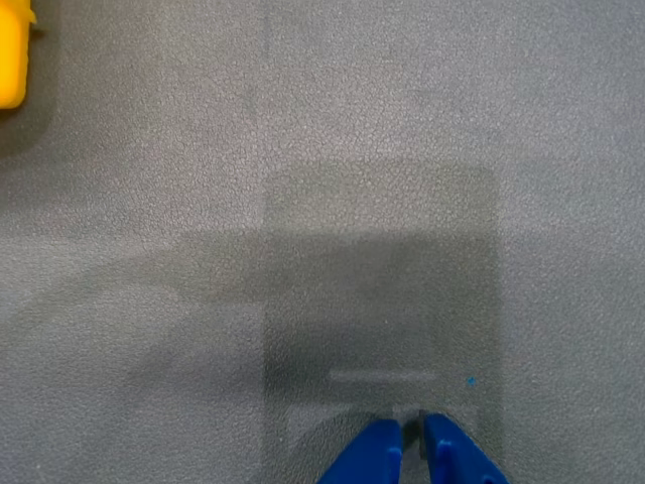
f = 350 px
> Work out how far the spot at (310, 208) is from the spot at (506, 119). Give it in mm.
That's roughly 41 millimetres.
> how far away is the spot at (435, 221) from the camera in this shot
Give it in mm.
I'd estimate 67 millimetres.
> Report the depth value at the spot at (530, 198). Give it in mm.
Depth: 67 millimetres.
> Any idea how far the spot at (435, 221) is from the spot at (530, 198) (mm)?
Best guess: 18 millimetres.
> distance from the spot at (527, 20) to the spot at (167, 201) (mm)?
Somewhere around 79 millimetres.
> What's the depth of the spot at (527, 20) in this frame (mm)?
Roughly 68 millimetres from the viewpoint.
